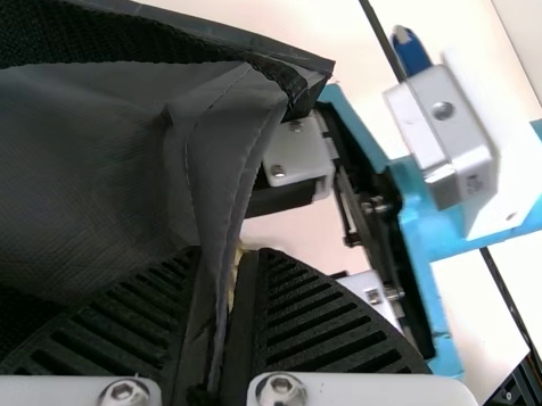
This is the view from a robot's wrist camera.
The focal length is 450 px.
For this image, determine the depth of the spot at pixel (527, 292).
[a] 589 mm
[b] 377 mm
a
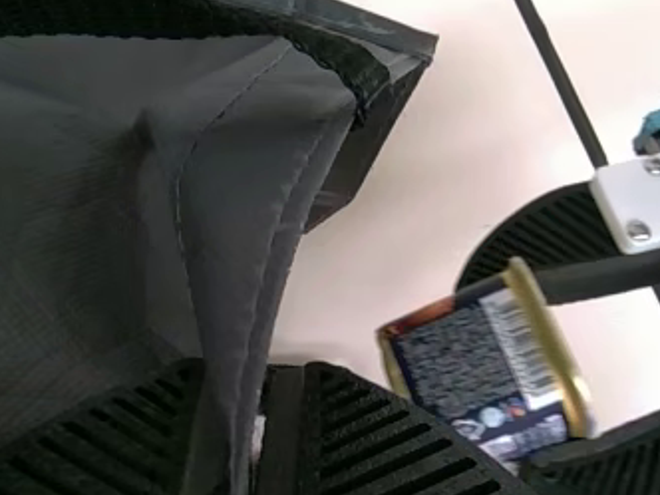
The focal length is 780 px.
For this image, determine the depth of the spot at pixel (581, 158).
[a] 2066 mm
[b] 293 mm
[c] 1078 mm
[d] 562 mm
d
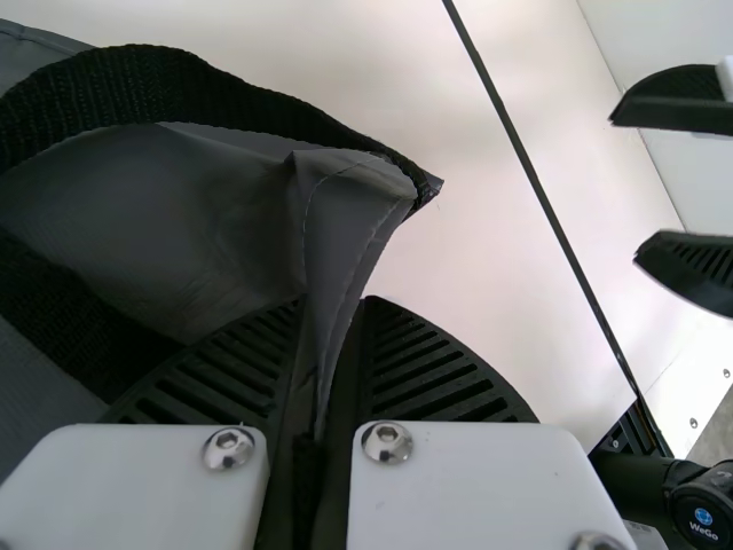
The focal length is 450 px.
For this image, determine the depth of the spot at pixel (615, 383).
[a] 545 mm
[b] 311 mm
a
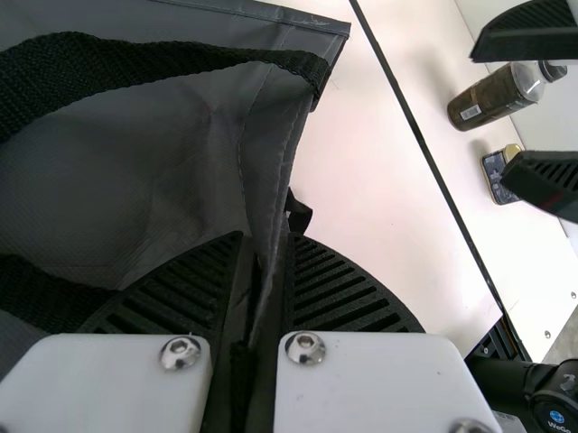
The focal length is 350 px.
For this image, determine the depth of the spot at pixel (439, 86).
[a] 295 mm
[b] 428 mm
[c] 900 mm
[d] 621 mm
d
